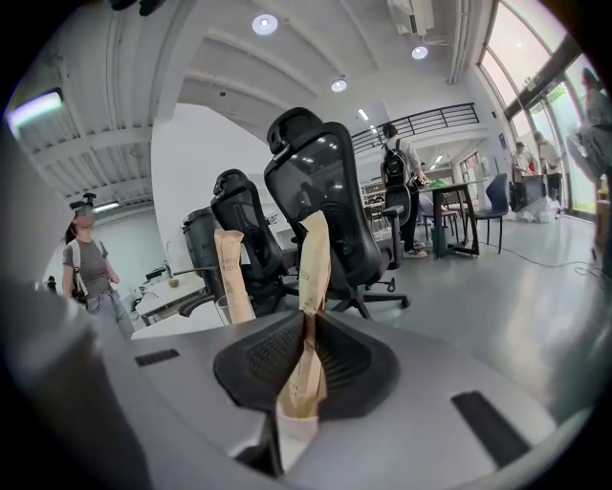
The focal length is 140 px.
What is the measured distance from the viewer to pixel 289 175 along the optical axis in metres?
0.611

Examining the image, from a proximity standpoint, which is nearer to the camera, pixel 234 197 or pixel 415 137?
pixel 234 197

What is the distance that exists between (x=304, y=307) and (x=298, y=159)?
58.0cm

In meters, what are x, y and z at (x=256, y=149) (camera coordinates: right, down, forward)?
(-1.272, -2.125, 2.926)

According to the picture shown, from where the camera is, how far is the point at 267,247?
0.948 m

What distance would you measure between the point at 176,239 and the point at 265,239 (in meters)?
1.155

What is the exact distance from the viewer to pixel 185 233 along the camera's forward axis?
48.65 inches

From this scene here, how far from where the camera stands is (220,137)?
7.341ft

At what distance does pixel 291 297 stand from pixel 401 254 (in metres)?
1.017

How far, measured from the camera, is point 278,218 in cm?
279.2

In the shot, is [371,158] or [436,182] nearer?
[436,182]

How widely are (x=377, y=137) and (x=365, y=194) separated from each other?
227.0 centimetres

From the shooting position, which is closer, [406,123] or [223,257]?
[223,257]

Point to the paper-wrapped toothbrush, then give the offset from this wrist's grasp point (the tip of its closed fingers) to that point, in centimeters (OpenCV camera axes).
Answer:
(314, 250), offset (0.9, -4.6, -0.1)

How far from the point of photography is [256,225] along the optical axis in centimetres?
90.2

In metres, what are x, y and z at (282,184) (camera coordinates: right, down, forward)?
(-0.138, -0.273, 0.663)

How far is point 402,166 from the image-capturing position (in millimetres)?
1270

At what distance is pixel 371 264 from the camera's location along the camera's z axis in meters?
0.540
